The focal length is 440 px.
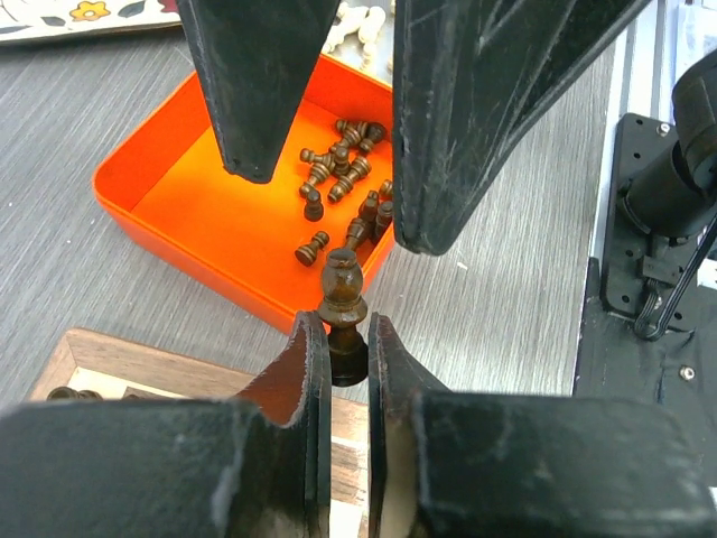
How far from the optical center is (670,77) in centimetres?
43.7

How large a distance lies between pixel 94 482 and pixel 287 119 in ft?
0.362

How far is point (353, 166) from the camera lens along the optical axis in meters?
0.348

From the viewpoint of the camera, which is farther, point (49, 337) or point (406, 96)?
point (49, 337)

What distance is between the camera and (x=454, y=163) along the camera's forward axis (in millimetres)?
75

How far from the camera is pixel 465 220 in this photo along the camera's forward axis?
87mm

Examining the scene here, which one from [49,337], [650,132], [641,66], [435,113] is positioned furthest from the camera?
[641,66]

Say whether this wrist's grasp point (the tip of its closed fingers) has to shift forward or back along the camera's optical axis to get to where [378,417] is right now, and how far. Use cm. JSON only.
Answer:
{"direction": "back", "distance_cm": 6.4}

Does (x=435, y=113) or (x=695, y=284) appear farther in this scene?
(x=695, y=284)

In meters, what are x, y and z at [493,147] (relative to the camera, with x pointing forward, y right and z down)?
(0.082, 0.025, -0.023)

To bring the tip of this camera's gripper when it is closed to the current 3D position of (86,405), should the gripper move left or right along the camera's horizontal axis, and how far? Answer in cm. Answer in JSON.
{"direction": "left", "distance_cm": 1.8}

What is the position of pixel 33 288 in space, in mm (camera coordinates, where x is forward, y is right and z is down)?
(303, -228, 12)

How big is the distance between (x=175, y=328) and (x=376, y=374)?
0.244m

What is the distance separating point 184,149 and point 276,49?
26.8cm

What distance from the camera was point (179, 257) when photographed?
0.283m

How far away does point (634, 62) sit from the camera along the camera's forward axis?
442mm

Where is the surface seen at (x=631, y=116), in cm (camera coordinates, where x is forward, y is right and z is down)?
(39.8, 24.8, -14.2)

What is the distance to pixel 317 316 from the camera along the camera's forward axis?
5.31 inches

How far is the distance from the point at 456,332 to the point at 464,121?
0.846 ft

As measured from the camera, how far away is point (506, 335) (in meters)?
0.317

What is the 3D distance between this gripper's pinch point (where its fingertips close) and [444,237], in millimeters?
72

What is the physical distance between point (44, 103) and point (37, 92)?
0.047 feet

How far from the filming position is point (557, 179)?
14.81 inches

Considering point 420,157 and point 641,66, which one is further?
point 641,66

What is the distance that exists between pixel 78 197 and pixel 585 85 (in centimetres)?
46.1

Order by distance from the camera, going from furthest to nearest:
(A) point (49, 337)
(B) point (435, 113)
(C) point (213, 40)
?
(A) point (49, 337) → (C) point (213, 40) → (B) point (435, 113)

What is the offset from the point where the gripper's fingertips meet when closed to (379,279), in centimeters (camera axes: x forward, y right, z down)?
(17.7, 1.8, -1.2)
